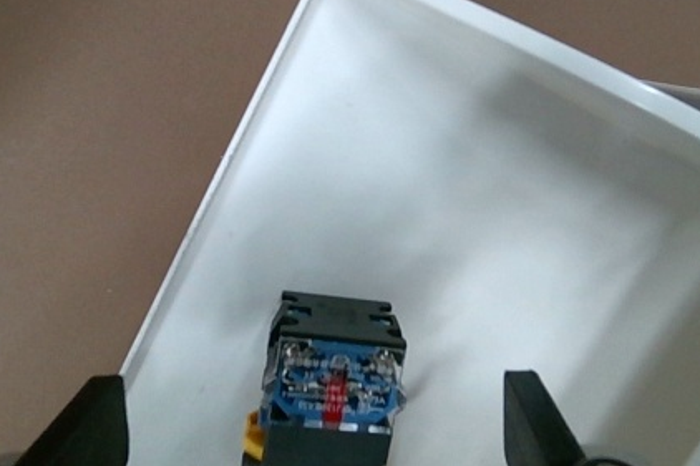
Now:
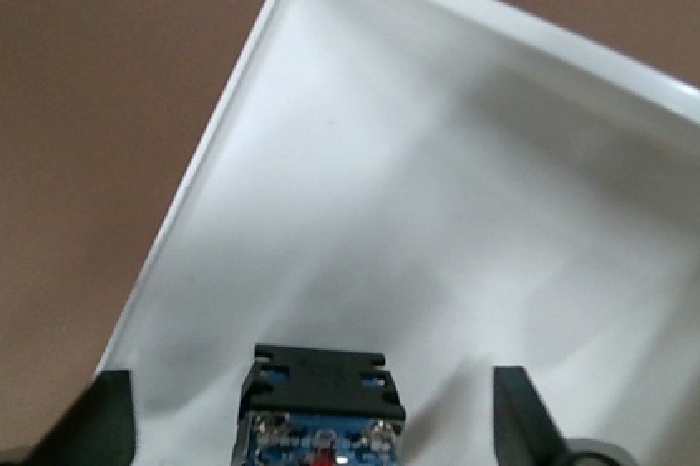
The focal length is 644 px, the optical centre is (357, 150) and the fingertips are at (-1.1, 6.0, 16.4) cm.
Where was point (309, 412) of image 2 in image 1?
[327, 340]
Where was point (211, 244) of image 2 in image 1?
[248, 206]
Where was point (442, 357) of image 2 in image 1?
[443, 309]
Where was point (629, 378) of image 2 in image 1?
[604, 330]
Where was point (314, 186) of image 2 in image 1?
[335, 157]
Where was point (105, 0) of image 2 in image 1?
out of view
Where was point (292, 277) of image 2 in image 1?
[315, 233]
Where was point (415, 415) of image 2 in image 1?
[415, 353]
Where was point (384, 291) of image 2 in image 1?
[391, 248]
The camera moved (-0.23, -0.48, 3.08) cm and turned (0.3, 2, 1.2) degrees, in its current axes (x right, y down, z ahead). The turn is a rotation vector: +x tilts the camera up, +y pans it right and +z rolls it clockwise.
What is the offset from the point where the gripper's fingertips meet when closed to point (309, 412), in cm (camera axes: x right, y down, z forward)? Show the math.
In image 1: (327, 340)
Lens distortion: small
With the camera's turn undone = (327, 340) rotated by (-0.3, -2, -1.2) degrees = (308, 345)
Shift in y = 345 - 412 = -67 px
Pixels from centre = 345 - 150 = 195 px
Depth = (focal length · move down - pixels from centre · move ahead) / shift = (644 · (-0.48) - 195 · 3.08) / (-67) = (-309.12 - 600.6) / (-67) = -909.72 / (-67) = 13.6 cm
Right of the camera = (x - centre x) · depth / focal length = (309 - 357) · 13.6 / 644 = -1.0 cm
Down from the camera = (y - centre y) · depth / focal length = (412 - 150) · 13.6 / 644 = 5.5 cm
From the fingertips = (right, down, depth) - fingertips = (-1.0, 5.5, 13.6) - (-1.1, 6.0, 16.4) = (0.1, -0.5, -2.8) cm
Between the fingers? maybe
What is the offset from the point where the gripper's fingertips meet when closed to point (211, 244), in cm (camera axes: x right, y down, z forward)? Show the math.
In image 1: (248, 206)
Lens distortion: small
With the camera's turn undone = (248, 206) rotated by (-0.3, -2, -1.2) degrees = (226, 212)
Shift in y = 212 - 244 = -32 px
Pixels from centre = 212 - 150 = 62 px
Depth = (focal length · move down - pixels from centre · move ahead) / shift = (644 · (-0.48) - 62 · 3.08) / (-32) = (-309.12 - 190.96) / (-32) = -500.08 / (-32) = 15.6 cm
Right of the camera = (x - centre x) · depth / focal length = (211 - 357) · 15.6 / 644 = -3.5 cm
Down from the camera = (y - centre y) · depth / focal length = (244 - 150) · 15.6 / 644 = 2.3 cm
From the fingertips = (right, down, depth) - fingertips = (-3.5, 2.3, 15.6) - (-1.1, 6.0, 16.4) = (-2.4, -3.7, -0.8) cm
Between the fingers? no
